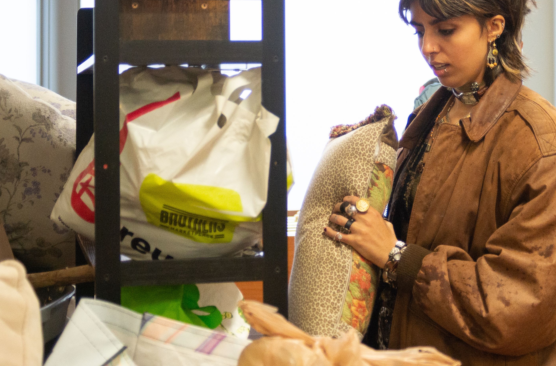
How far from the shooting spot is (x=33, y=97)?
1.44m

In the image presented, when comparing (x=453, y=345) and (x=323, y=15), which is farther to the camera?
(x=323, y=15)

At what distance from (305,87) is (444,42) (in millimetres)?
3492

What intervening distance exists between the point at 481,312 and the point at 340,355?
47 cm

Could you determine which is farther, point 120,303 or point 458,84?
point 458,84

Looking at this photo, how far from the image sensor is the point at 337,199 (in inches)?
46.1

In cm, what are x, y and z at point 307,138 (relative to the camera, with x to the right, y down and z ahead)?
(20, -30, 474)

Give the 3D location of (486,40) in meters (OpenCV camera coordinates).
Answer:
(0.38, -0.26, 1.26)

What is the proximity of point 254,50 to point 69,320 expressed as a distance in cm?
39

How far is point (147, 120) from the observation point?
91cm

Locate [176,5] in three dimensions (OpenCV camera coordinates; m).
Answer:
(-0.14, -0.25, 1.00)

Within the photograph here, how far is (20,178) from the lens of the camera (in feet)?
4.54

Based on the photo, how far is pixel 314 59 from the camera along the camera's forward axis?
471cm

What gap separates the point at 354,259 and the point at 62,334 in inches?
20.3

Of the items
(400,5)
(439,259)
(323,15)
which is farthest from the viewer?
(323,15)

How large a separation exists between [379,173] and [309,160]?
3.72 m

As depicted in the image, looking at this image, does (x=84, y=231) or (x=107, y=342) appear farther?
(x=84, y=231)

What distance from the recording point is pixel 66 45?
4.68 m

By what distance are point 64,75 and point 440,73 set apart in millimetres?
3810

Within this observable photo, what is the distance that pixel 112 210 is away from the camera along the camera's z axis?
0.89 meters

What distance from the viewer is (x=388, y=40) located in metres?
4.73

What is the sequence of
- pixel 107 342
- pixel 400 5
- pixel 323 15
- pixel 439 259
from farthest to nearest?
pixel 323 15 > pixel 400 5 > pixel 439 259 > pixel 107 342

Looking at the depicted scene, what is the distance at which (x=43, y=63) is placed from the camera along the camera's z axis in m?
4.66
